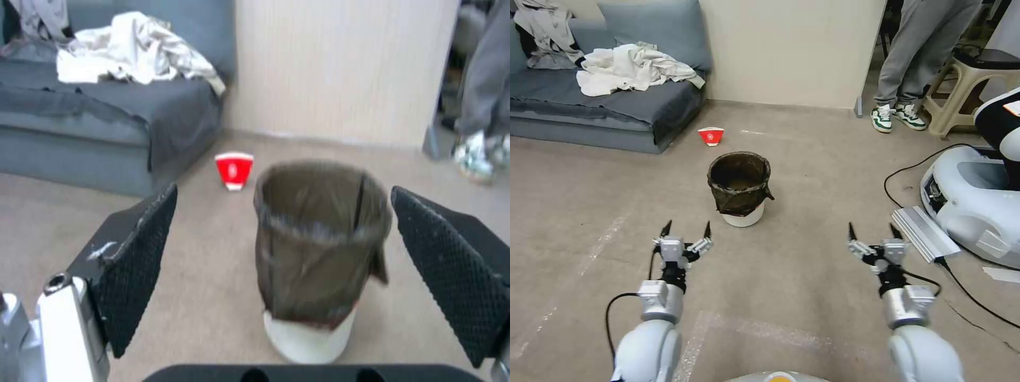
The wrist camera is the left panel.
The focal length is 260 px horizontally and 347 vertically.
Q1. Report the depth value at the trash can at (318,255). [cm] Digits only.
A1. 39.6

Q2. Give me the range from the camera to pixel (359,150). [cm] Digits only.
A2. 141.2

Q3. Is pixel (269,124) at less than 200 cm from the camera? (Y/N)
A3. Y.

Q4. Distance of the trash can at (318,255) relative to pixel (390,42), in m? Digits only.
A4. 1.239

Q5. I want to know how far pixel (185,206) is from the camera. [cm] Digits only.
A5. 92.4

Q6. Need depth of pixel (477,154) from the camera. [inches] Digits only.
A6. 47.0

